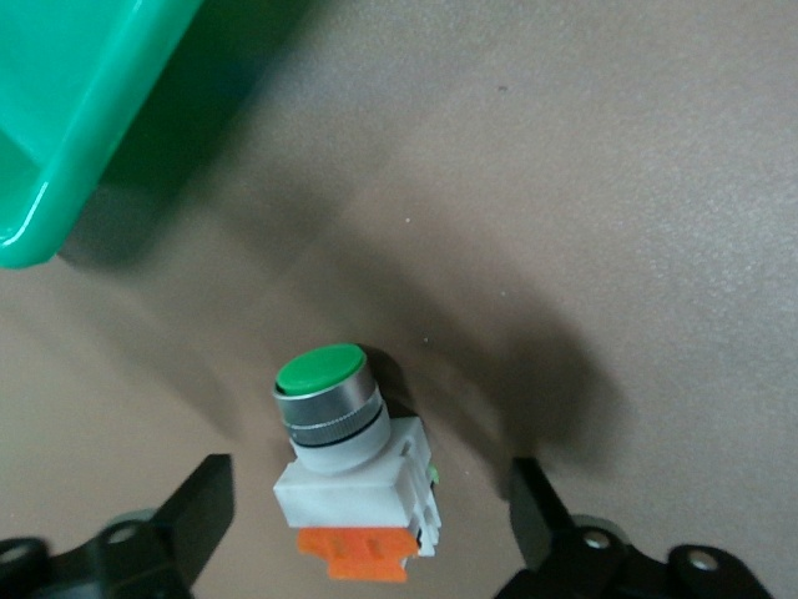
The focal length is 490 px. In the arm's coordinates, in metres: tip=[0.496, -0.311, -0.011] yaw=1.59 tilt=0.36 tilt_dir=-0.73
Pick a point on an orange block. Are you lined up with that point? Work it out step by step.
Orange block: at (363, 552)
Going straight down, the gripper lands at: (372, 487)
Error right in the picture ~ 0.007 m
Error up in the picture ~ 0.006 m (measured in the arm's xy plane; from this camera angle, the point appears below the landing spot)
Picture right, in the arm's axes = (cos(yaw), sin(yaw)) = (cos(1.59), sin(1.59)) = (-0.019, 1.000)
Picture up, in the arm's axes = (-sin(yaw), cos(yaw)) = (-1.000, -0.019)
Move = error right * picture right + error up * picture up = 0.007 * (-0.019, 1.000) + 0.006 * (-1.000, -0.019) = (-0.006, 0.007) m
Target = tip + move = (0.496, -0.311) + (-0.006, 0.007) = (0.490, -0.304) m
Distance to move = sqrt((-0.006)**2 + 0.007**2) = 0.009 m
Lined up (within 0.02 m)? 0.009 < 0.02, so yes
